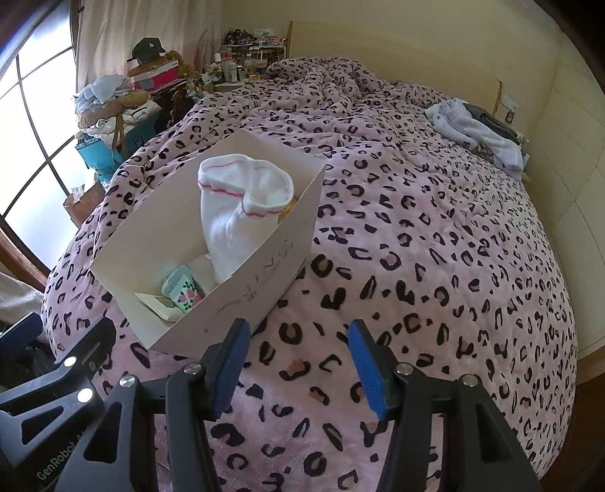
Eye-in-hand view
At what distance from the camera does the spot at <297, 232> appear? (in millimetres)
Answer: 220 millimetres
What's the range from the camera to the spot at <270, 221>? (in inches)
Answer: 6.0 inches
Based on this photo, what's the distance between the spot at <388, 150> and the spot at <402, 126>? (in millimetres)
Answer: 323 millimetres
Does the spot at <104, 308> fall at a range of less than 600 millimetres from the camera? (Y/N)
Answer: Y
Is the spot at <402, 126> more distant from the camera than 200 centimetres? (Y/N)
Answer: N
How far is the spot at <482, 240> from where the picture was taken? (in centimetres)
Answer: 41.1 centimetres
